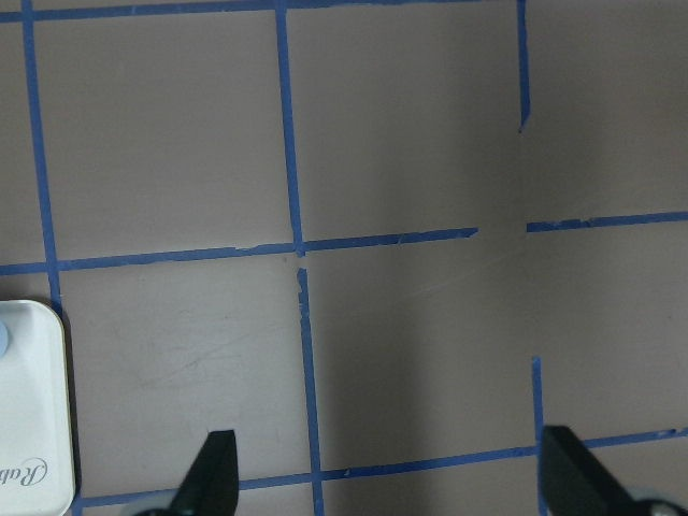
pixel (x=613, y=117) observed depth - 522mm
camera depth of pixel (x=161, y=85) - 481mm
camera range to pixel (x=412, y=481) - 524mm
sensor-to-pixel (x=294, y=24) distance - 489mm
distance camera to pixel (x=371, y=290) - 510mm
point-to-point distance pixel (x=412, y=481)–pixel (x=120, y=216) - 400mm
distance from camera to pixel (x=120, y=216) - 485mm
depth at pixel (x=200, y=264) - 494mm
